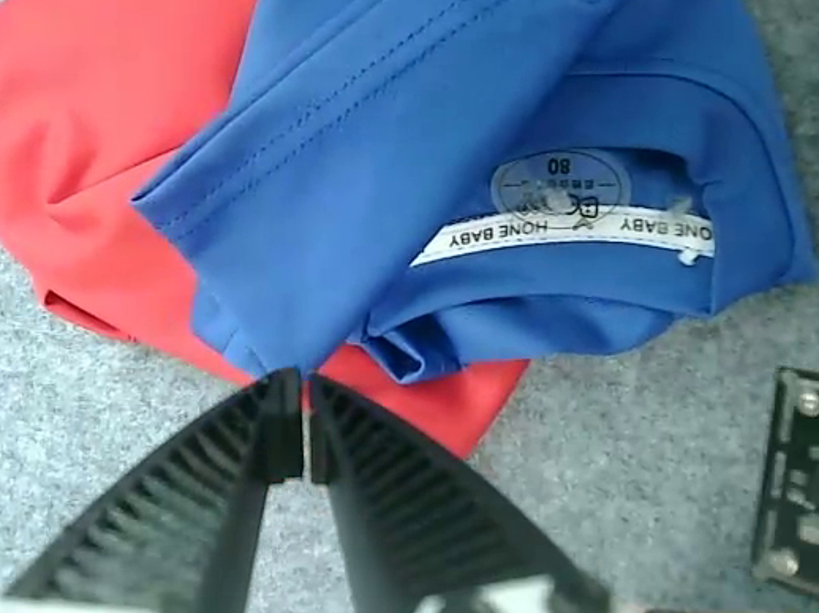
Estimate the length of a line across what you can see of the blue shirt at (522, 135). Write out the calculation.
Physical size ~ 15.1 cm
Opposite edges: (200, 135), (785, 135)
Size in the image = 785 - 200 = 585 px
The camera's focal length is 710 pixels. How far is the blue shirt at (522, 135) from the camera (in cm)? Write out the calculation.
Distance = focal length * physical size / size in the image = 710 * 15.1 / 585 = 18.3 cm
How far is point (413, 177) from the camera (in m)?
0.181
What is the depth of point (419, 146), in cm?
17.9
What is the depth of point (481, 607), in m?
0.075
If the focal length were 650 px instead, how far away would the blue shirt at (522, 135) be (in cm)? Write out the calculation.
Distance = focal length * physical size / size in the image = 650 * 15.1 / 585 = 16.8 cm
